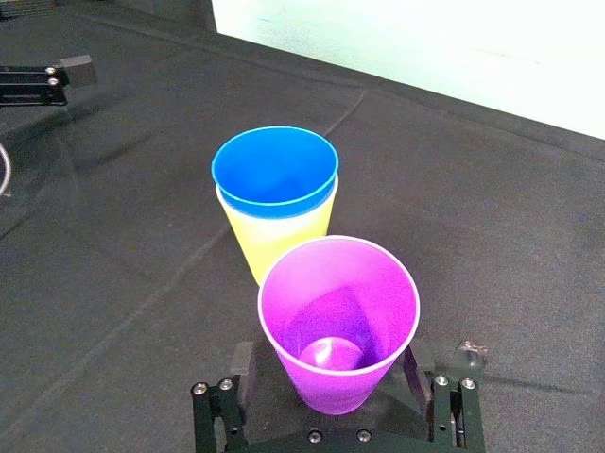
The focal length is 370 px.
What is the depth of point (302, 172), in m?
0.22
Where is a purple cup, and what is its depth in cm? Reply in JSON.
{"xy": [338, 302], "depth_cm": 19.8}
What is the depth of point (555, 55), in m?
0.54
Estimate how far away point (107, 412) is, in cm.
19.7
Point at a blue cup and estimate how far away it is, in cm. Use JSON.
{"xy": [274, 172], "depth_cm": 22.4}
